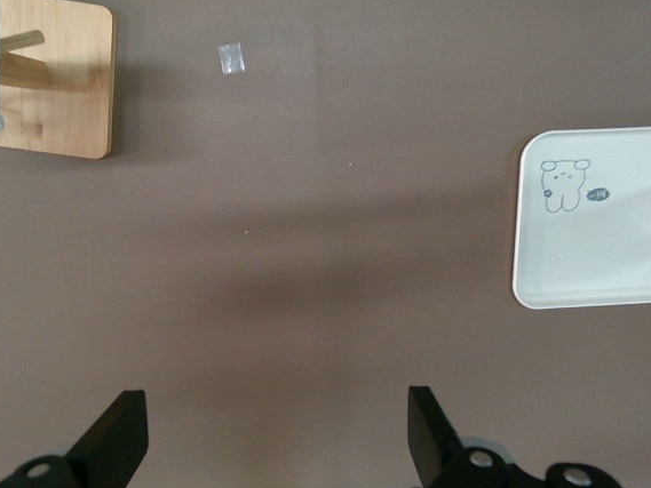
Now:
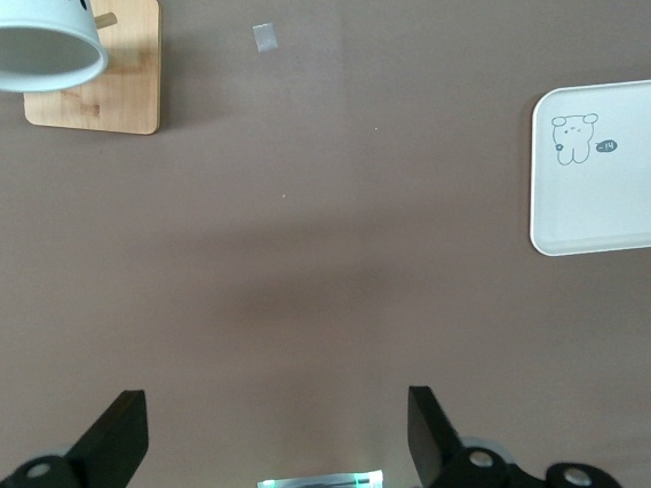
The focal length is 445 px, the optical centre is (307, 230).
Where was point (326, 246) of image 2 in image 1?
[291, 288]
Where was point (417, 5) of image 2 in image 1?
[400, 32]
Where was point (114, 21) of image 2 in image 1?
[42, 40]
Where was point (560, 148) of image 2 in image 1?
[548, 193]
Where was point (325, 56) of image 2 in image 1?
[297, 83]
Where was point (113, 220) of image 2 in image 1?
[57, 250]
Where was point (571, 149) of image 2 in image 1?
[560, 195]
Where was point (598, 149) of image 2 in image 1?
[589, 197]
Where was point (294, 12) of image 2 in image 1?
[265, 32]
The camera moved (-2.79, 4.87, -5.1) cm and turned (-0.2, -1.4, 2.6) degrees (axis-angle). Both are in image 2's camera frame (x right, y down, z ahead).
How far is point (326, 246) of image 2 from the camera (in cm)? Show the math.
Match in image 1: (291, 288)
Lens distortion: small
With the camera's turn undone = (291, 288) rotated by (0.2, 1.4, -2.6) degrees = (304, 287)
Disparity in y = 287 - 246 = 41 px
Pixels from centre = 287 - 230 = 57 px
Depth = (focal length · move down - pixels from centre · move ahead) / disparity = (445 · 4.87 - 57 · (-5.1)) / 41 = (2167.15 - (-290.7)) / 41 = 2457.85 / 41 = 59.9 cm
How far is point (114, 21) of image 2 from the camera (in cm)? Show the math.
Match in image 1: (42, 40)
Lens distortion: small
With the camera's turn undone = (42, 40) rotated by (0.2, 1.4, -2.6) degrees = (48, 53)
Disparity in x = 48 - 114 = -66 px
Pixels from centre = 48 - 307 = -259 px
Depth = (focal length · move right - pixels from centre · move ahead) / disparity = (445 · (-2.79) - (-259) · (-5.1)) / (-66) = (-1241.55 - 1320.9) / (-66) = -2562.45 / (-66) = 38.8 cm
